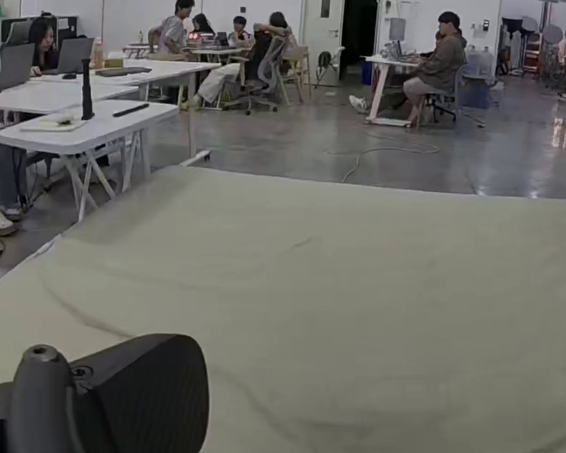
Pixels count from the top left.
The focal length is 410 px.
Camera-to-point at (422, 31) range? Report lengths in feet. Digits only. 19.7
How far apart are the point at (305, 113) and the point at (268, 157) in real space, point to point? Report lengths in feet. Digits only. 5.7
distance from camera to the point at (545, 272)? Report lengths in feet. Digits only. 2.9
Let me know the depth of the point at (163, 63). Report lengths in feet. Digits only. 9.5
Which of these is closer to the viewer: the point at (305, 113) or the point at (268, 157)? point at (268, 157)
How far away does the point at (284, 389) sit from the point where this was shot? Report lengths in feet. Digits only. 2.2
